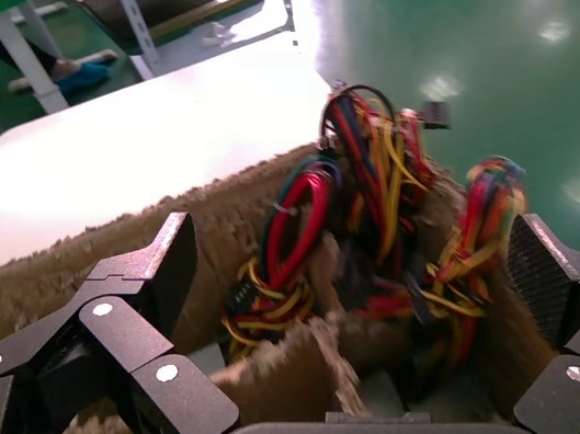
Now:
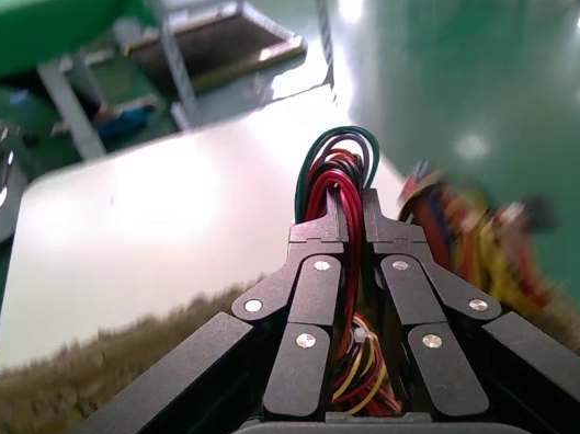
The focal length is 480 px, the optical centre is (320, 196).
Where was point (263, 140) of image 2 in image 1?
[225, 85]
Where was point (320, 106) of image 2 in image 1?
[283, 52]
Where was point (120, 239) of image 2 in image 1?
[91, 185]
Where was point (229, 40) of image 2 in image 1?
out of view
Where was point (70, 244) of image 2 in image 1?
[43, 193]
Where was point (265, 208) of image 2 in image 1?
[230, 150]
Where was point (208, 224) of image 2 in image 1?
[176, 167]
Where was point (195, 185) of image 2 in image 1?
[161, 131]
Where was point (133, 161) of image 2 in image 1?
[97, 111]
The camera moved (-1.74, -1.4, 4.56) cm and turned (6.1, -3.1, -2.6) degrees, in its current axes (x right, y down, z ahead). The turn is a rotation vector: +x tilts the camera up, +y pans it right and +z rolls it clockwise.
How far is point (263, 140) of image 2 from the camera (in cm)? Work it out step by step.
In image 1: (225, 85)
Lens distortion: small
Corrected for the turn = (225, 85) rotated by (-6.1, 3.1, 2.6) degrees = (257, 135)
Shift in x = 257 - 263 = -6 px, too small to triangulate
Estimated depth ~ 80.3 cm
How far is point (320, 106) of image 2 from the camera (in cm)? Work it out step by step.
In image 1: (283, 52)
Lens distortion: small
Corrected for the turn = (283, 52) rotated by (-6.1, 3.1, 2.6) degrees = (315, 106)
Shift in x = 315 - 320 = -5 px, too small to triangulate
Estimated depth ~ 86.4 cm
